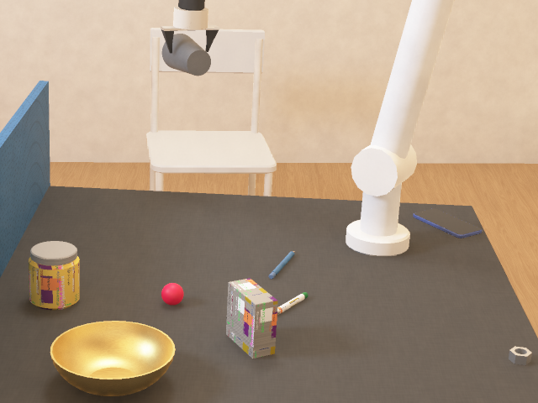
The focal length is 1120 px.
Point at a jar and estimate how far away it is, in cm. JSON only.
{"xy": [54, 275], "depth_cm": 194.1}
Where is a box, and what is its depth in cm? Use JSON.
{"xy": [251, 317], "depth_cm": 182.3}
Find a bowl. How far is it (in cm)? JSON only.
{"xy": [112, 357], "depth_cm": 179.8}
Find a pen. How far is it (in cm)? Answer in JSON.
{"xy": [282, 264], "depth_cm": 218.5}
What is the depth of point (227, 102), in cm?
525.9
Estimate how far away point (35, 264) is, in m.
1.947
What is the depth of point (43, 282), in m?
1.946
